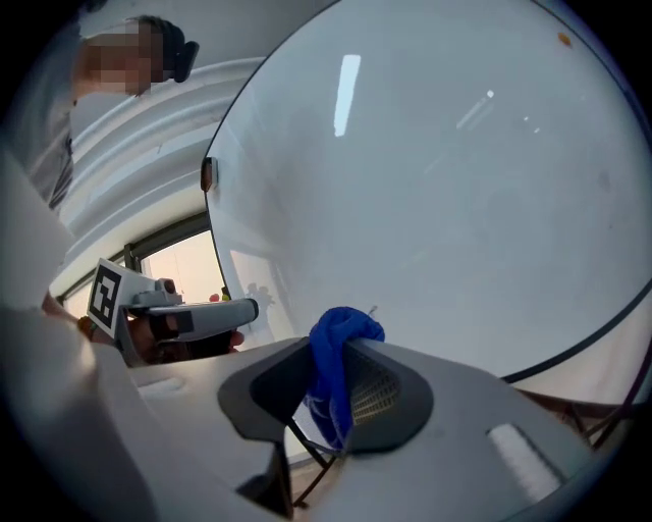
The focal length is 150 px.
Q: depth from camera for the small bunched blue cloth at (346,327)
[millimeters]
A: 100 mm
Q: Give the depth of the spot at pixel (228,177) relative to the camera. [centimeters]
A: 39.5 cm
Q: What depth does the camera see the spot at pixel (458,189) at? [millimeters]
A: 133 mm
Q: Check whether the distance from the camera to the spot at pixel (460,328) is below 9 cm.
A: no
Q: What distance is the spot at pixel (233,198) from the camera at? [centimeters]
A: 38.7 cm
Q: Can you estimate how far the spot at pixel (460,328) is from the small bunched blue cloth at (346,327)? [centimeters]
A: 17.3 cm
